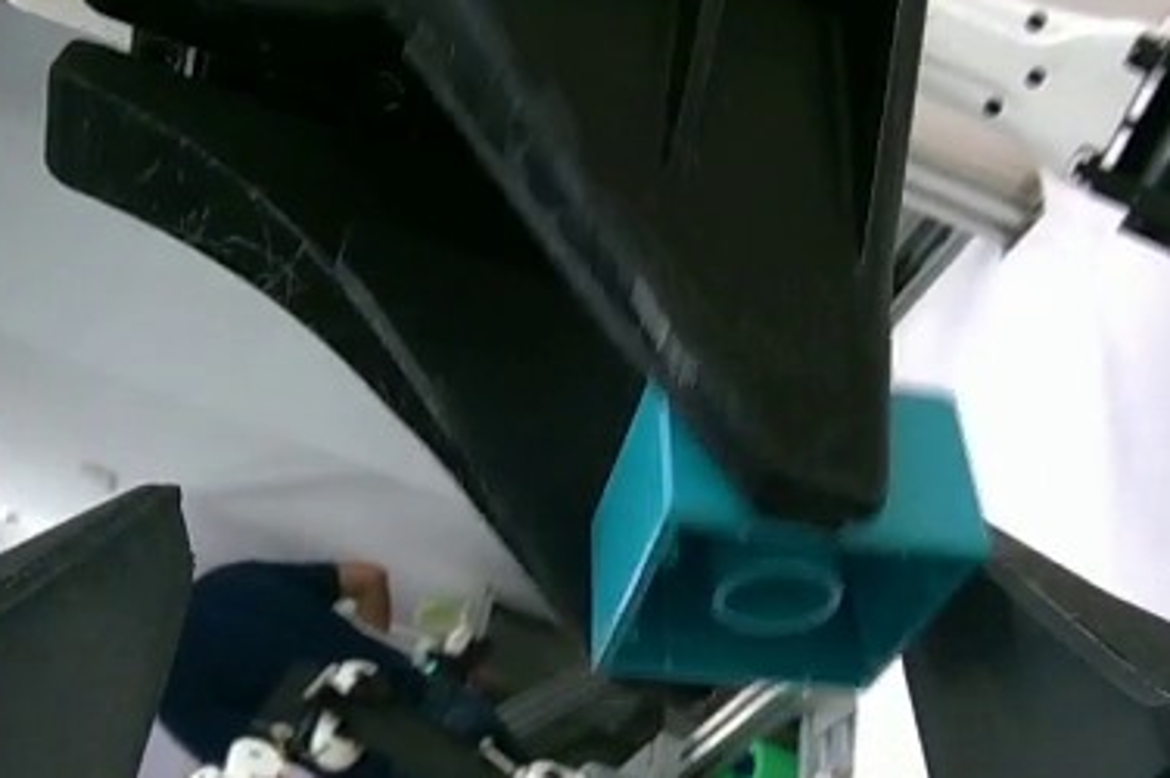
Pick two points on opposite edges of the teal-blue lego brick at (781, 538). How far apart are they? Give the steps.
Actual span ≈ 3.8 cm
Edges: (596, 536), (988, 541)
Apparent span = √((988 - 596)² + (541 - 536)²) = 392 px
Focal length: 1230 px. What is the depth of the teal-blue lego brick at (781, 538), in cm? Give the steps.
Depth = focal length · actual span / apparent span = 1230 · 3.8 / 392 = 11.9 cm
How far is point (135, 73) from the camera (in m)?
0.161
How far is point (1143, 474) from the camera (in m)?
0.625
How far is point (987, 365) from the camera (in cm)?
83.5
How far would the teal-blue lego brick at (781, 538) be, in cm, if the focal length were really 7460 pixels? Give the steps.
Depth = focal length · actual span / apparent span = 7460 · 3.8 / 392 = 72.3 cm
